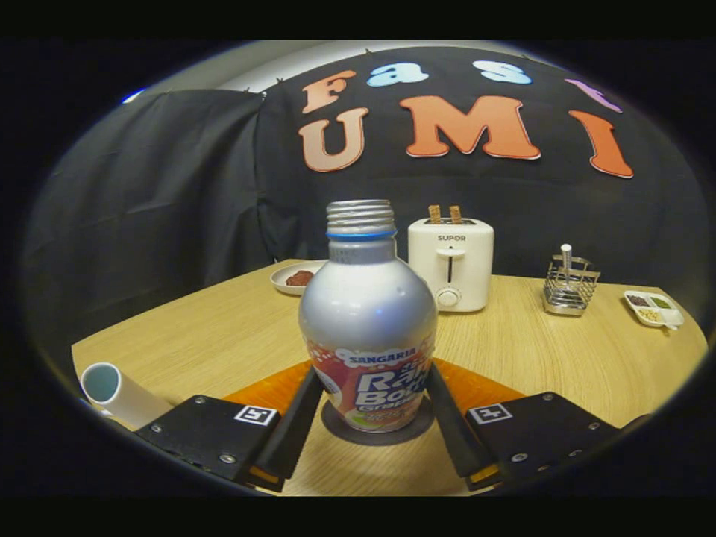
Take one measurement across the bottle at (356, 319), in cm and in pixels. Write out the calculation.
Physical span ≈ 6.1 cm
Opposite edges: (304, 338), (431, 292)
Span in pixels = √((431 - 304)² + (338 - 292)²) = 135 px
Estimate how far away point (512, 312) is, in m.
0.350
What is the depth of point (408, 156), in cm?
62.0
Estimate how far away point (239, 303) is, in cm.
48.2
